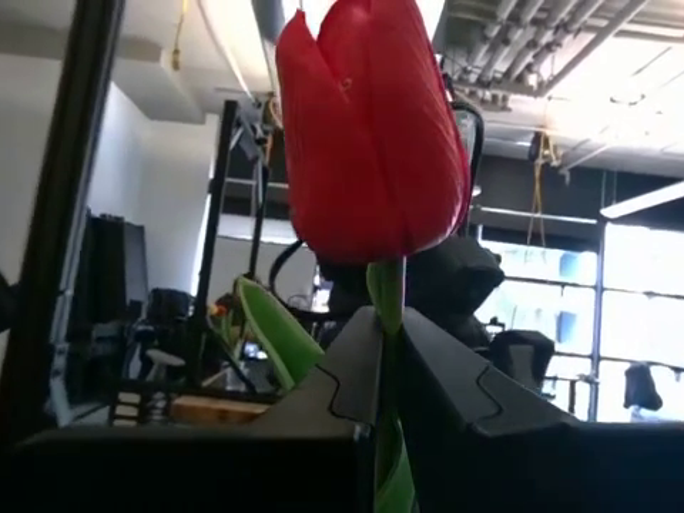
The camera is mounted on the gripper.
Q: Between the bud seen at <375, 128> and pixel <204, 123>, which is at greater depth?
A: pixel <204, 123>
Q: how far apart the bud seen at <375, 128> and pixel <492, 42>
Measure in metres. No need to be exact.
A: 3.3
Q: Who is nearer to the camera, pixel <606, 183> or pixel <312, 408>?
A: pixel <312, 408>
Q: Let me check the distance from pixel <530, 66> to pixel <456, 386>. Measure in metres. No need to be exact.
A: 3.7
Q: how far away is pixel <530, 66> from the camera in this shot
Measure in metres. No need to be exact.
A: 3.2
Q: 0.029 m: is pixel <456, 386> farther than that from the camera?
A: Yes
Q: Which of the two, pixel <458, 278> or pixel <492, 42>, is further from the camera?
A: pixel <492, 42>
